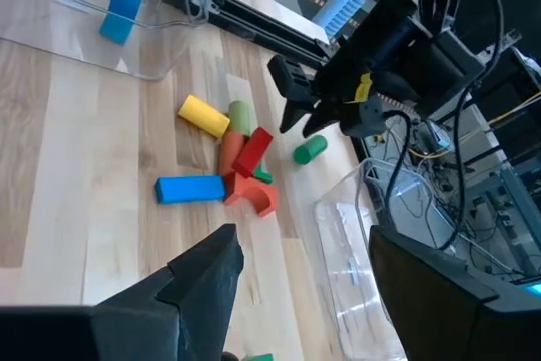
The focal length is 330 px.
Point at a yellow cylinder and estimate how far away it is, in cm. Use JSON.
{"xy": [196, 111], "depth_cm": 40.2}
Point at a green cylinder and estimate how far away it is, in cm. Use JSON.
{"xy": [306, 153], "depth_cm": 49.6}
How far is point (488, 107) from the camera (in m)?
2.607
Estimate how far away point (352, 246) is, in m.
0.499
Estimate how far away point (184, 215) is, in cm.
35.5
